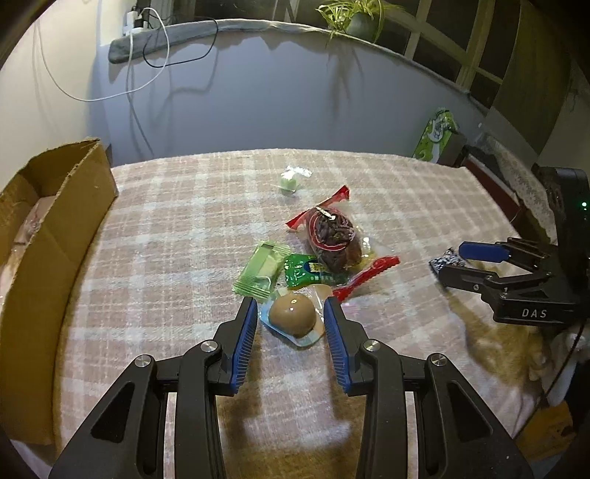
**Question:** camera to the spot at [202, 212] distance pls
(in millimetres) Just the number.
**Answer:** 180

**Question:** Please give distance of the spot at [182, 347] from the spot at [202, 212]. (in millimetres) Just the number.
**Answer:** 111

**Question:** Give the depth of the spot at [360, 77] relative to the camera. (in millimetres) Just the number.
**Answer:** 537

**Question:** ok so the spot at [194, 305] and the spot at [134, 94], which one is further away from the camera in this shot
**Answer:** spot at [134, 94]

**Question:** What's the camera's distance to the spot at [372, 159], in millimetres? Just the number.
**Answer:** 287

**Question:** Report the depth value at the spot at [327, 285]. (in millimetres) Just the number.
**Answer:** 148

